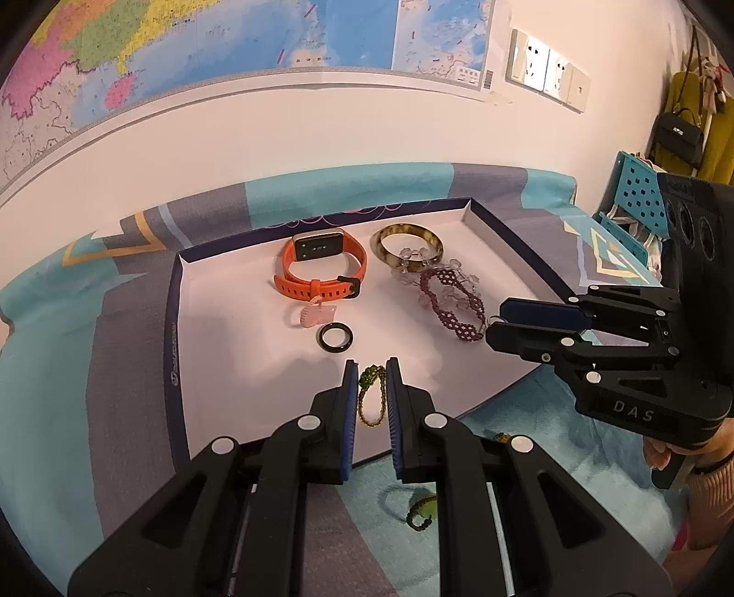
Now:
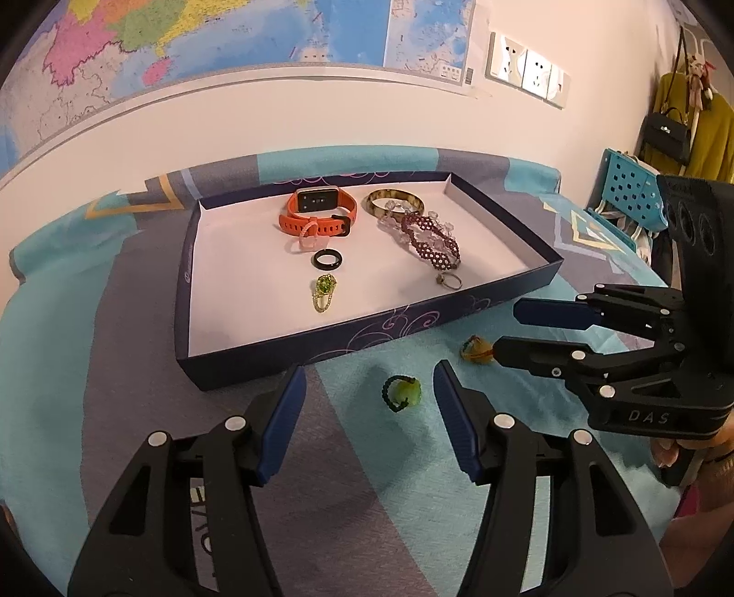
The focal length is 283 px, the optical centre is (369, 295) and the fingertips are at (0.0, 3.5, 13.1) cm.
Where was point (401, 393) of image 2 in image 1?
[425, 512]
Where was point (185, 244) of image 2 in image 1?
[166, 324]
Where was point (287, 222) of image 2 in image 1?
[284, 284]
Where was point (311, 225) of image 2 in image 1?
[313, 288]
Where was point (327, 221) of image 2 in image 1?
[333, 284]
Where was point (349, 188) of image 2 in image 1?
[355, 226]
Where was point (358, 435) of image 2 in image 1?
[381, 550]
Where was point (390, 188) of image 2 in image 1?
[403, 222]
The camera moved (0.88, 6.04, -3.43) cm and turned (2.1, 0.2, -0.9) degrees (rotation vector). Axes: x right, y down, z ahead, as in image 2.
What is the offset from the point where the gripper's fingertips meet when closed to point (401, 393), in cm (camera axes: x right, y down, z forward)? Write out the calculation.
Match in image 1: (425, 512)
Lens distortion: too large to triangulate
Estimated depth ≈ 13.9 cm
Right of the camera ≈ 1.7 cm
Down from the camera ≈ 5.1 cm
Offset = (right, down, depth) - fingertips = (1.7, 5.1, 13.9) - (0.0, 3.5, 13.1) = (1.7, 1.6, 0.8) cm
Would the fingertips close on that exact spot? maybe
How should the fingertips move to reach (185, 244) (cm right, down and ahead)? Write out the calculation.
Match in image 1: (166, 324)
Lens distortion: too large to triangulate
Estimated depth ≈ 17.3 cm
Right of the camera ≈ -13.5 cm
Down from the camera ≈ -3.8 cm
Offset = (right, down, depth) - fingertips = (-13.5, -3.8, 17.3) - (0.0, 3.5, 13.1) = (-13.5, -7.3, 4.2) cm
Would the fingertips close on that exact spot? no
